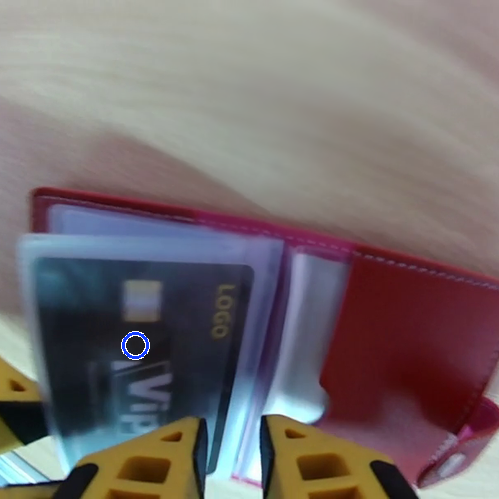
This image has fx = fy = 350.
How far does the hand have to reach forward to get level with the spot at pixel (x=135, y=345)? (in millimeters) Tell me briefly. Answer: Looks like 7 millimeters.
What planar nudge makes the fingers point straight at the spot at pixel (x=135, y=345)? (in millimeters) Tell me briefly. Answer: 26 millimeters left and 26 millimeters up, then it's aligned.
